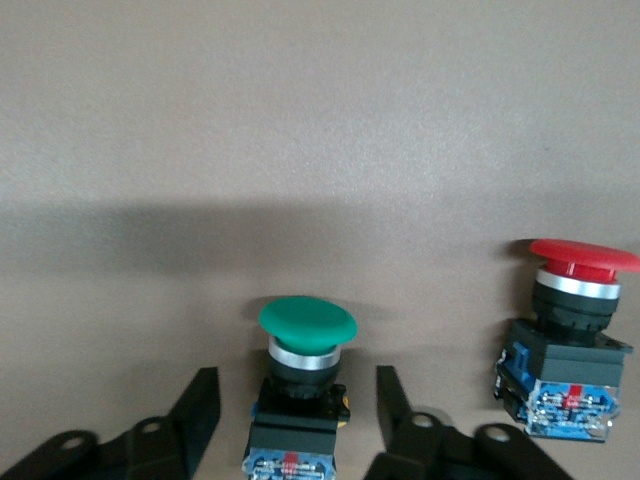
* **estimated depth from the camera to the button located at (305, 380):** 14.3 centimeters
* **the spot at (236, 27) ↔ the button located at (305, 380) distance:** 14.0 centimeters
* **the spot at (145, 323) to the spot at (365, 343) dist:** 9.6 centimeters
